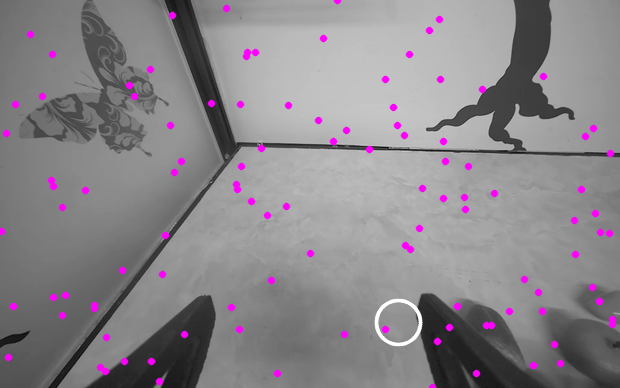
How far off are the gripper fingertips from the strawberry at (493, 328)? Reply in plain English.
Measured from the fingertips, the strawberry at (493, 328) is 184mm away.
